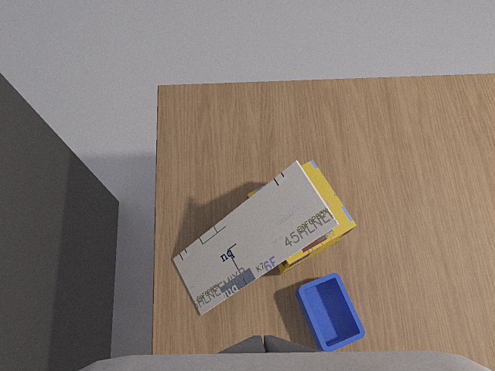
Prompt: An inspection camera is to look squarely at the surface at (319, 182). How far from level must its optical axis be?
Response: 90°

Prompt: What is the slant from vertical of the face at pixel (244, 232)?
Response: 51°

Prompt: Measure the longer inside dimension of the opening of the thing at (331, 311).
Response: 8 cm

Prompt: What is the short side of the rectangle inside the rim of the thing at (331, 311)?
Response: 5 cm

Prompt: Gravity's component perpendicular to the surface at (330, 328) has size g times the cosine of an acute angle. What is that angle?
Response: 0°

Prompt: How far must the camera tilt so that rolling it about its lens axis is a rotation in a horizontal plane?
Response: 20°

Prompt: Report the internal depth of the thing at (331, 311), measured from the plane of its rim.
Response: 3 cm

